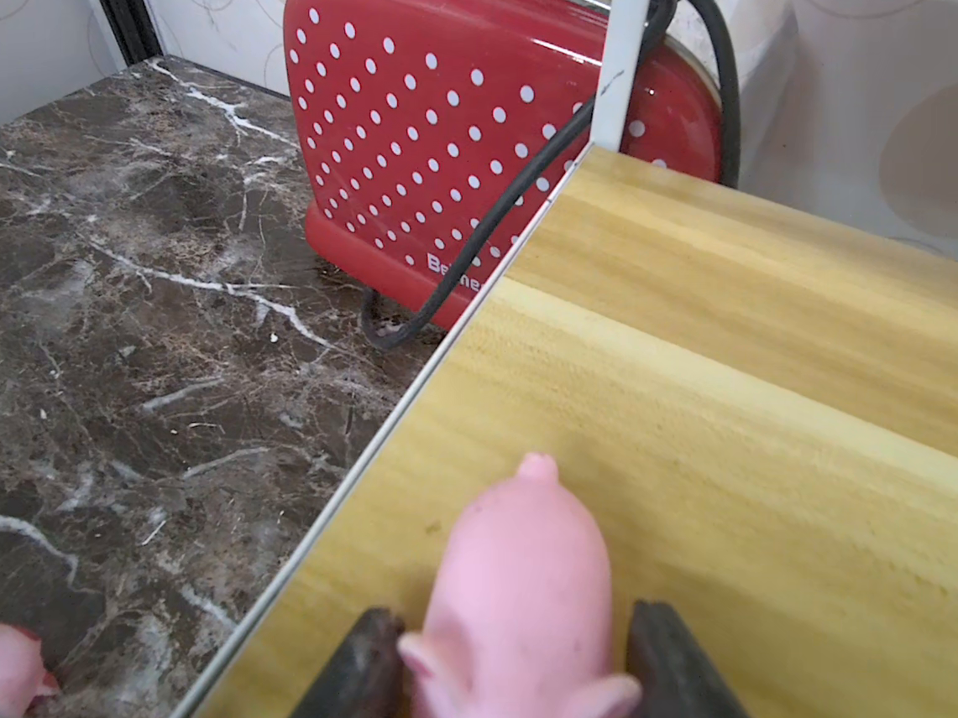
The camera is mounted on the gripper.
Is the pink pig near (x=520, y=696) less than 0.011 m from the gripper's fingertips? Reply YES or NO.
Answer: NO.
